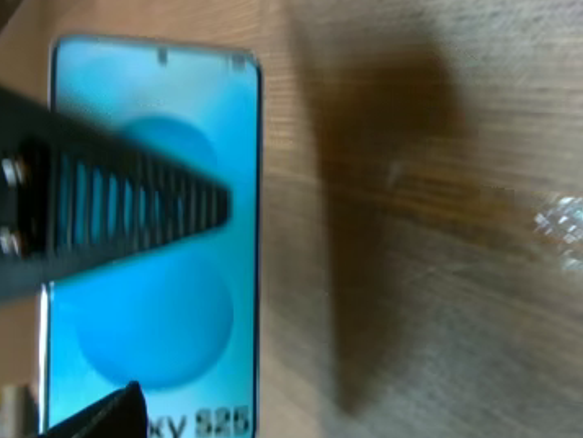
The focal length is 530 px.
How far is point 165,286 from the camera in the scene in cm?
18.0

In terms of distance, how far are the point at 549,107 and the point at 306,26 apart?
11.9 centimetres

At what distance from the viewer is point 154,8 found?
37.3 centimetres

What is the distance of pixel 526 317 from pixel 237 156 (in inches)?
4.17

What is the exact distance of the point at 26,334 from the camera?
0.819 metres

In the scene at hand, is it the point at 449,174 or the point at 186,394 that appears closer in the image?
the point at 449,174

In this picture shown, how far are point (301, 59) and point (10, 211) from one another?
0.388 ft

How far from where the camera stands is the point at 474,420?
141 millimetres

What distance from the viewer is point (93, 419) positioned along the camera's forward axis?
8.3cm

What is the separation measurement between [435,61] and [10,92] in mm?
118

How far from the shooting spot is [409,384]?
0.163 m

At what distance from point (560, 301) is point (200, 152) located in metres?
0.120

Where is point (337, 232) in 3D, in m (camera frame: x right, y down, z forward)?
(0.017, 0.005, 0.195)

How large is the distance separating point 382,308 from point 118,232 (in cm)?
8.5

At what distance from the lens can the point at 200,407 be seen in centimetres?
17.8

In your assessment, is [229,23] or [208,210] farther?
[229,23]

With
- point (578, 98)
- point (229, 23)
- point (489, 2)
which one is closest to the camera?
point (578, 98)

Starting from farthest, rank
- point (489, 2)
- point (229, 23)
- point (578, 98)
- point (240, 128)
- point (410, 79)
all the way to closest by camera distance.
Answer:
point (229, 23), point (240, 128), point (410, 79), point (489, 2), point (578, 98)

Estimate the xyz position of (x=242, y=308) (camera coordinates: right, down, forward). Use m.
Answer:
(-0.016, 0.030, 0.184)

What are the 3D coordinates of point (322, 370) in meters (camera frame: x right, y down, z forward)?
(0.012, 0.058, 0.203)

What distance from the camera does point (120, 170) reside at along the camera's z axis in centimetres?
16.8

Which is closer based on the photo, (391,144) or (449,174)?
(449,174)

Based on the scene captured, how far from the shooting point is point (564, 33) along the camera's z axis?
0.388ft
